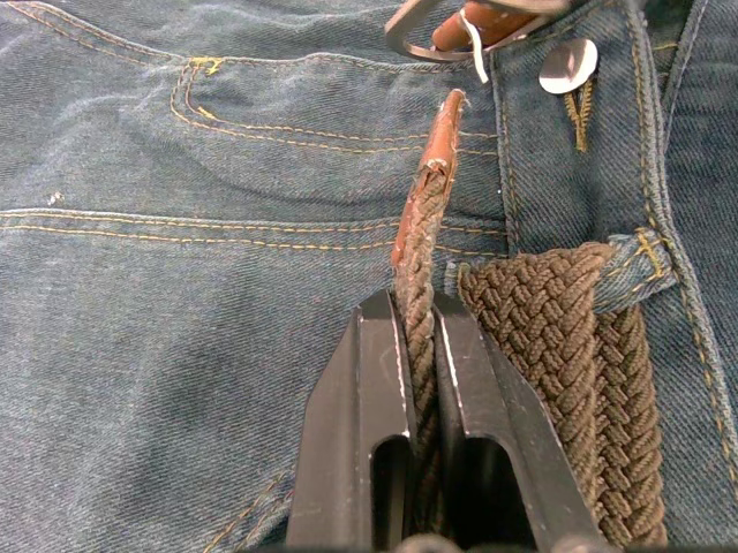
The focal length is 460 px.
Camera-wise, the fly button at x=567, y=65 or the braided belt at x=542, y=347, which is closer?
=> The braided belt.
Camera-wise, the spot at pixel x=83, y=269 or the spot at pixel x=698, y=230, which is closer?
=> The spot at pixel x=698, y=230.
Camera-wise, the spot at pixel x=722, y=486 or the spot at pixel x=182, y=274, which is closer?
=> The spot at pixel x=722, y=486.
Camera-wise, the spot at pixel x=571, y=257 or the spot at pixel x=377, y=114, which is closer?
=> The spot at pixel x=571, y=257.
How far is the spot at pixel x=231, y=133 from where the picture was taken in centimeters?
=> 15.9 centimetres.
